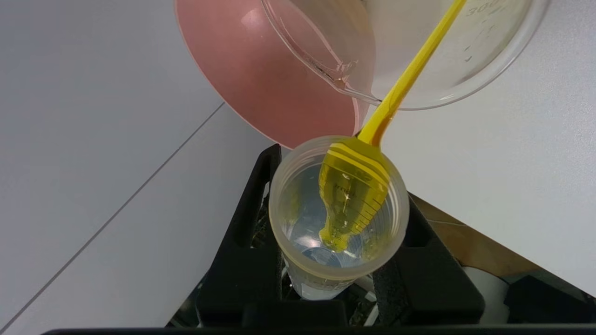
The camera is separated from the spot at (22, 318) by 29.6 centimetres.
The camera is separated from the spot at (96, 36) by 22.8 centimetres.
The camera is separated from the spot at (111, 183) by 31.4 centimetres.
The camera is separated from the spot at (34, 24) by 19.3 centimetres.
